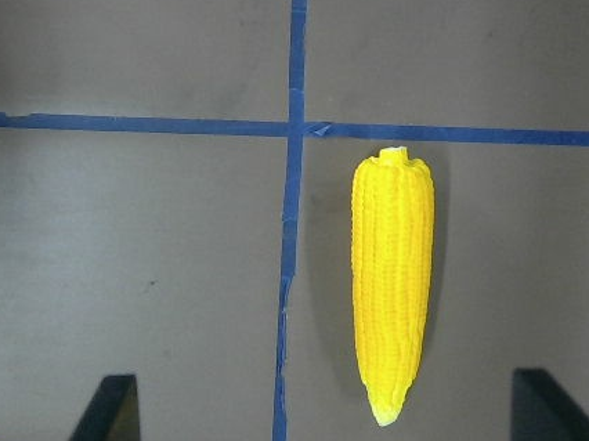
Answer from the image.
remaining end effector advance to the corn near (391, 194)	22.8 cm
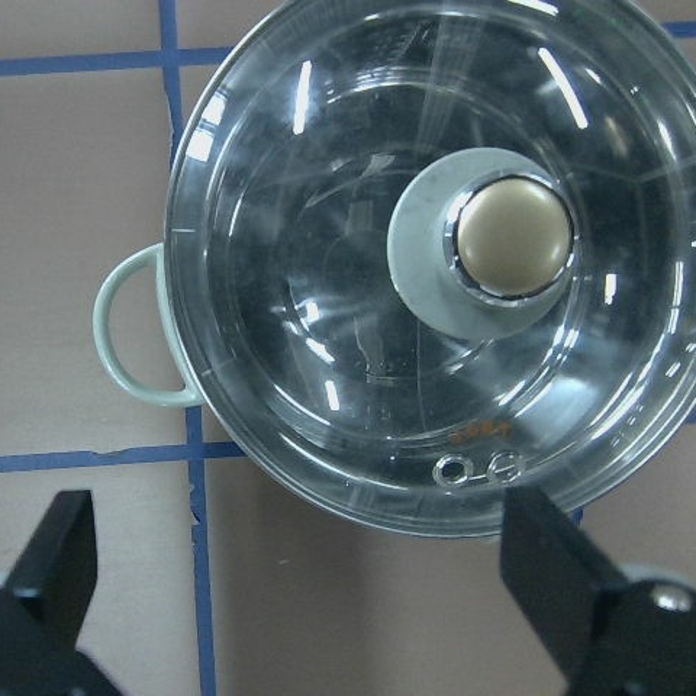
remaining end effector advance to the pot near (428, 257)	9.0 cm
